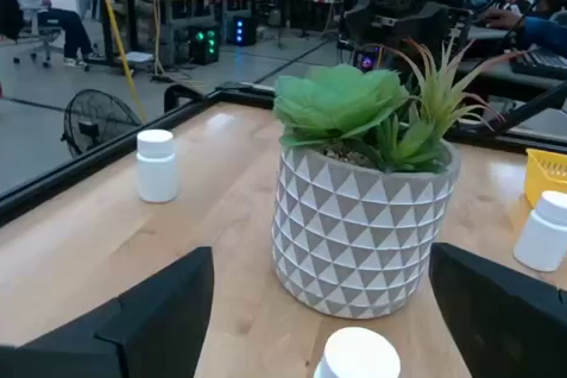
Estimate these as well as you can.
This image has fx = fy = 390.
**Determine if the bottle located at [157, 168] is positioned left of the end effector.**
Yes

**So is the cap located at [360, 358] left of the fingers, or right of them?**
Right

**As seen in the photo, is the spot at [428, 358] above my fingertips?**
No

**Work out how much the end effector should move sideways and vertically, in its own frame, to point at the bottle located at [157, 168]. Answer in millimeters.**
Left 139 millimeters, down 57 millimeters

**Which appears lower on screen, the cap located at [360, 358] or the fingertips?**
The cap located at [360, 358]

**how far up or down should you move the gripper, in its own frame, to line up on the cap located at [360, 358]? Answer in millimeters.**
Down 81 millimeters

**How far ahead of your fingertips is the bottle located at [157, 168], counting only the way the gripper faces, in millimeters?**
277 millimeters

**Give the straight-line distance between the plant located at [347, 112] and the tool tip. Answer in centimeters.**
15.6 centimeters

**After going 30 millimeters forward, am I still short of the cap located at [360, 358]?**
Yes

